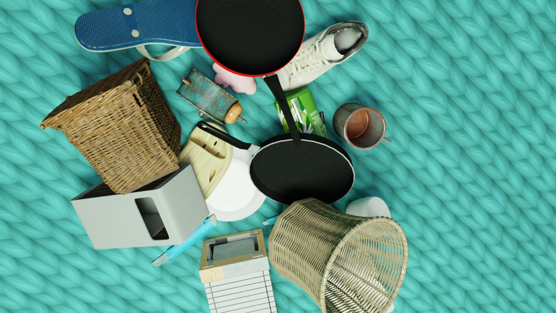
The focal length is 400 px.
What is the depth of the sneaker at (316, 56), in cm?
82.1
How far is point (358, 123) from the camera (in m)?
0.822
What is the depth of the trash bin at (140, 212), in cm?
80.6
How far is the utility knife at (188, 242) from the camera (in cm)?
93.8
